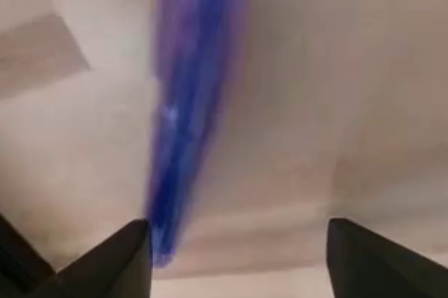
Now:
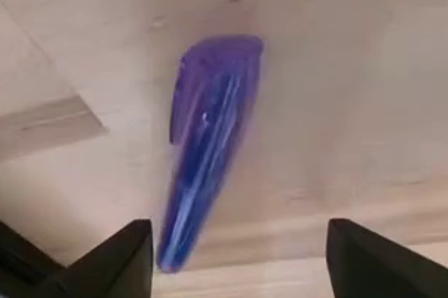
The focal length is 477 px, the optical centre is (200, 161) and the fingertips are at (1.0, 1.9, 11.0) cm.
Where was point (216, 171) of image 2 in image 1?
[204, 118]
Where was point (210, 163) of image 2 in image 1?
[198, 106]
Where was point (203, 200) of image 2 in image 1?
[190, 161]
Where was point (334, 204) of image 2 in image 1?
[338, 189]
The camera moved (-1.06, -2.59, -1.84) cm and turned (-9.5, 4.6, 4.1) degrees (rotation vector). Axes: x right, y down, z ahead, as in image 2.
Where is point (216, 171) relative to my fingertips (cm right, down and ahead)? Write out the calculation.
Match in image 1: (204, 118)
Lens distortion: small
Without the rotation = (204, 118) rotated by (9.5, -4.6, -4.1) degrees = (159, 37)
Disparity in y = 37 − 171 = -134 px
Pixels from centre = 37 − 161 = -124 px
Depth = (focal length × move down − pixels from centre × move ahead) / disparity = (477 × (-2.59) − (-124) × (-1.84)) / (-134) = (-1235.43 − 228.16) / (-134) = -1463.59 / (-134) = 10.9 cm
Right of the camera = (x − centre x) × depth / focal length = (216 − 200) × 10.9 / 477 = 0.4 cm
Down from the camera = (y − centre y) × depth / focal length = (171 − 161) × 10.9 / 477 = 0.2 cm
From the fingertips = (right, down, depth) − fingertips = (0.4, 0.2, 10.9) − (1.0, 1.9, 11.0) = (-0.6, -1.7, -0.1) cm
Would the fingertips close on that exact spot? maybe
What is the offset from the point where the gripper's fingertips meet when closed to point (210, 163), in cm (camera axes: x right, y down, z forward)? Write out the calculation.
Match in image 1: (198, 106)
Lens distortion: small
Without the rotation = (198, 106) rotated by (9.5, -4.6, -4.1) degrees = (152, 25)
Disparity in y = 25 − 163 = -138 px
Pixels from centre = 25 − 161 = -136 px
Depth = (focal length × move down − pixels from centre × move ahead) / disparity = (477 × (-2.59) − (-136) × (-1.84)) / (-138) = (-1235.43 − 250.24) / (-138) = -1485.67 / (-138) = 10.8 cm
Right of the camera = (x − centre x) × depth / focal length = (210 − 200) × 10.8 / 477 = 0.2 cm
Down from the camera = (y − centre y) × depth / focal length = (163 − 161) × 10.8 / 477 = 0.0 cm
From the fingertips = (right, down, depth) − fingertips = (0.2, 0.0, 10.8) − (1.0, 1.9, 11.0) = (-0.8, -1.9, -0.2) cm
Would the fingertips close on that exact spot? maybe
